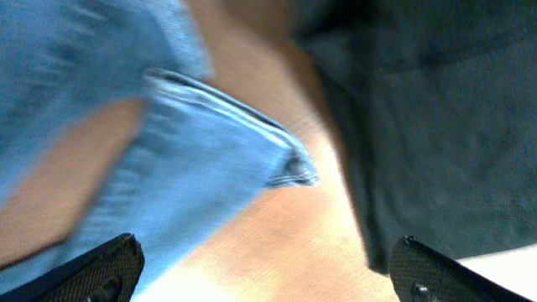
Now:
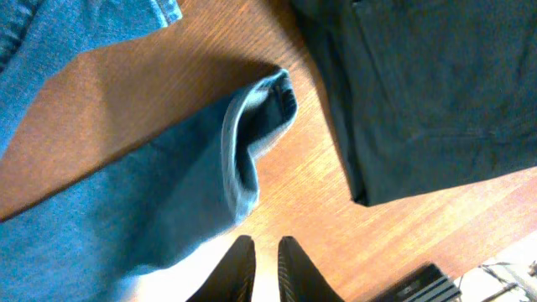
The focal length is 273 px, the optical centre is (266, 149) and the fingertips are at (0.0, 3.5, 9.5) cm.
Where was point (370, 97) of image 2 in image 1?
[394, 162]
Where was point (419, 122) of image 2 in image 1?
[445, 188]
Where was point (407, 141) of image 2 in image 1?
[430, 207]
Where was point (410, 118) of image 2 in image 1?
[435, 184]
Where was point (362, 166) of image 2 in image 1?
[381, 230]
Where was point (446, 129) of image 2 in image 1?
[472, 197]
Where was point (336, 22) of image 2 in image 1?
[364, 90]
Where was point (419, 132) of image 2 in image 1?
[444, 198]
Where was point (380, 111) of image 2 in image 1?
[403, 176]
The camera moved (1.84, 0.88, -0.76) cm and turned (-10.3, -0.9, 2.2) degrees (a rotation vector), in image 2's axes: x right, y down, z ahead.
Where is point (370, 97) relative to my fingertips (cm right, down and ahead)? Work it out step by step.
Same point in image 1: (394, 162)
Lens distortion: small
Corrected for the turn = (394, 162) rotated by (10.3, 0.9, -2.2) degrees = (400, 108)
Shift in x = 400 - 370 = 30 px
Pixels from centre = 400 - 266 = 134 px
Depth = (focal length * move right - pixels from centre * move ahead) / shift = (273 * 1.84 - 134 * (-0.76)) / 30 = (502.32 - (-101.84)) / 30 = 604.16 / 30 = 20.1 cm
Right of the camera = (x - centre x) * depth / focal length = (370 - 266) * 20.1 / 273 = 7.7 cm
Down from the camera = (y - centre y) * depth / focal length = (97 - 149) * 20.1 / 273 = -3.8 cm
From the fingertips = (right, down, depth) - fingertips = (7.7, -3.8, 20.1) - (0.0, 3.5, 9.5) = (7.7, -7.3, 10.6) cm
Between the fingers? no
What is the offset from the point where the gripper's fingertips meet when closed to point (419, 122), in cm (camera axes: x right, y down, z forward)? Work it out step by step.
Same point in image 1: (445, 188)
Lens distortion: small
Corrected for the turn = (445, 188) rotated by (10.3, 0.9, -2.2) degrees = (450, 132)
Shift in x = 450 - 419 = 31 px
Pixels from centre = 450 - 266 = 184 px
Depth = (focal length * move right - pixels from centre * move ahead) / shift = (273 * 1.84 - 184 * (-0.76)) / 31 = (502.32 - (-139.84)) / 31 = 642.16 / 31 = 20.7 cm
Right of the camera ≈ 11.8 cm
Down from the camera ≈ -2.1 cm
From the fingertips = (right, down, depth) - fingertips = (11.8, -2.1, 20.7) - (0.0, 3.5, 9.5) = (11.8, -5.6, 11.2) cm
Between the fingers? no
